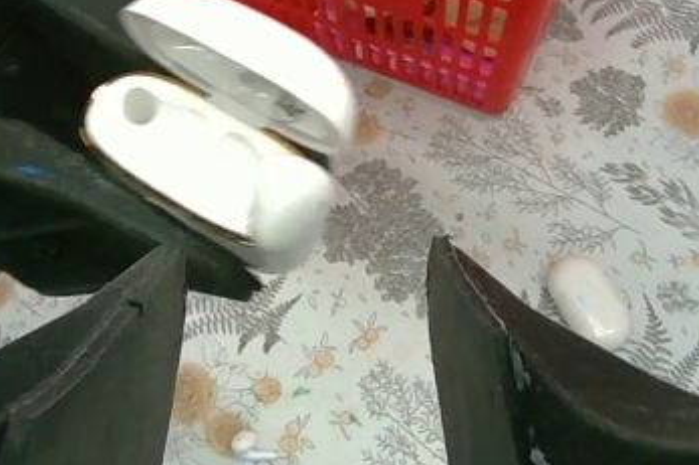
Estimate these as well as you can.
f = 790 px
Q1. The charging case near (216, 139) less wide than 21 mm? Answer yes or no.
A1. No.

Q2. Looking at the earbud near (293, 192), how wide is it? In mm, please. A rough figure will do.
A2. 15 mm.

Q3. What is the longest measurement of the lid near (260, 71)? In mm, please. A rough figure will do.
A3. 50 mm.

